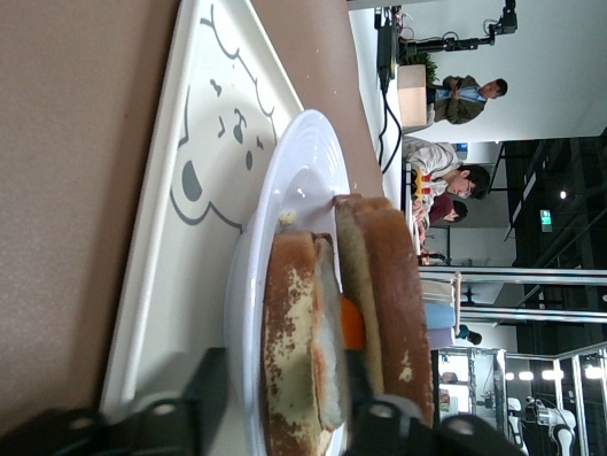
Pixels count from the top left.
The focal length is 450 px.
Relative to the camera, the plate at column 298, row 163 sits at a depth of 231mm.
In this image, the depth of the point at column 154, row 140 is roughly 160mm.
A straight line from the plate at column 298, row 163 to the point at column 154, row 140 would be 87mm long.
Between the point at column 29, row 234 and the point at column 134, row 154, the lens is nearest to the point at column 29, row 234.
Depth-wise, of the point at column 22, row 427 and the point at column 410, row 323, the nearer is the point at column 22, row 427.
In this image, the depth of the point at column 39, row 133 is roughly 118mm.
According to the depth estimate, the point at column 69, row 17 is 127mm from the camera.
